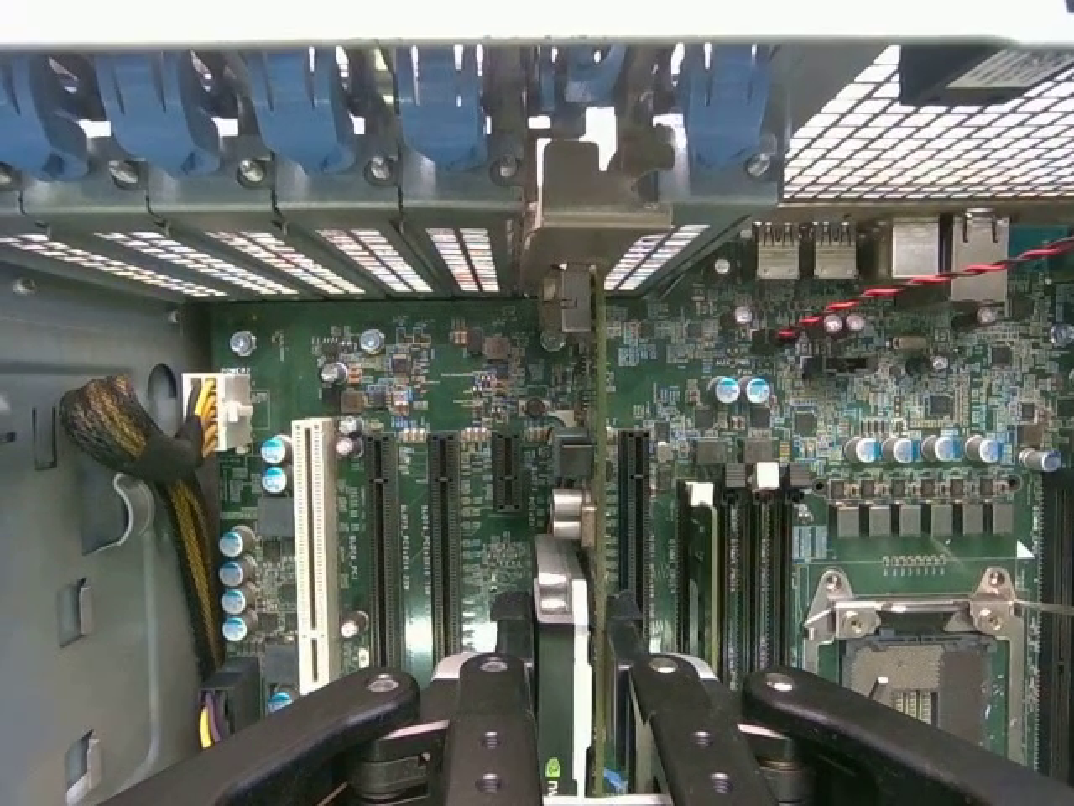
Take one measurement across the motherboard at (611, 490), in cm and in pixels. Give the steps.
True size ≈ 27.7 cm
Opposite edges: (220, 469), (1053, 514)
Size in pixels = sqrt((1053 - 220)^2 + (514 - 469)^2) = 834 px
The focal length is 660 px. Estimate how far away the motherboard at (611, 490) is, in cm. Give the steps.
Depth = focal length * true size / size in pixels = 660 * 27.7 / 834 = 21.9 cm
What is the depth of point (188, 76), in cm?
9.2
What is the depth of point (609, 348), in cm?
21.5
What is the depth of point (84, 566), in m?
0.160
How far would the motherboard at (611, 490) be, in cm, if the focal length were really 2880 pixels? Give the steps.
Depth = focal length * true size / size in pixels = 2880 * 27.7 / 834 = 95.7 cm
